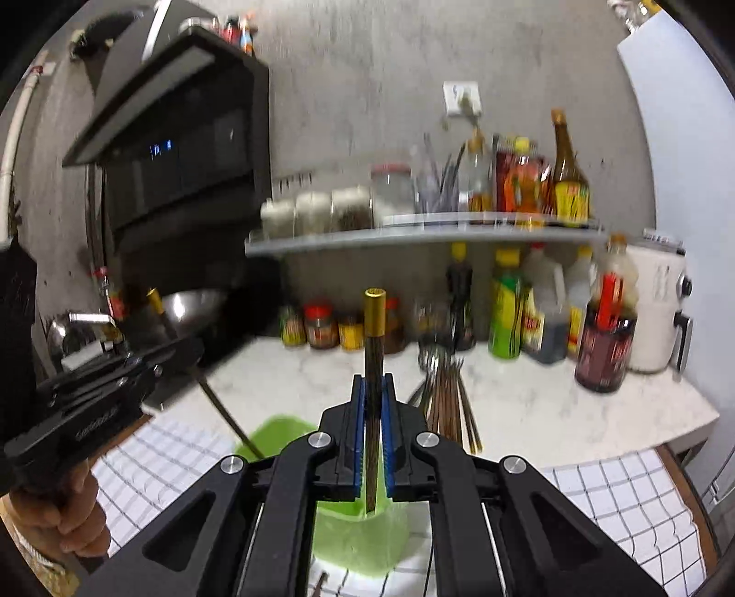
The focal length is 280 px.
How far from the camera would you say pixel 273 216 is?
597mm

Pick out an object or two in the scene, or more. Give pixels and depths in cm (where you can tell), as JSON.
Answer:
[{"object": "checked cloth", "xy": [620, 496]}, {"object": "green holder", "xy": [276, 432], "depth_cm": 25.1}]

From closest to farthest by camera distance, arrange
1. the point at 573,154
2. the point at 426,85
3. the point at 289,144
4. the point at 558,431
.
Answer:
the point at 558,431, the point at 573,154, the point at 426,85, the point at 289,144

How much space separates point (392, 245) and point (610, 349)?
1.728 feet

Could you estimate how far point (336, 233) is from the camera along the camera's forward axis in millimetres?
593

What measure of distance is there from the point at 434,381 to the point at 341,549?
0.375 m

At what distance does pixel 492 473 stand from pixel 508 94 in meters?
0.767

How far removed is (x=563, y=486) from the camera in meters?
0.248

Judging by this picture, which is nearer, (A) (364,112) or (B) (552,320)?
(B) (552,320)

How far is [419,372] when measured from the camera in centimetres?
57.9

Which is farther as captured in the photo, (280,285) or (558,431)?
(280,285)

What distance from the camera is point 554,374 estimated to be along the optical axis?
0.497 m

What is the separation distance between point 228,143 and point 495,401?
88.9 centimetres

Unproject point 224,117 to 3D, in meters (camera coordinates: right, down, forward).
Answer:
(-0.411, -0.548, 0.569)

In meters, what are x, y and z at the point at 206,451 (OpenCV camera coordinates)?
(-0.269, 0.224, 0.362)

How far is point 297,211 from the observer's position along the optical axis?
59.3 cm

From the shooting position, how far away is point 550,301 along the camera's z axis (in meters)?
0.520

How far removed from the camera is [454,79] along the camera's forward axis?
0.490 metres
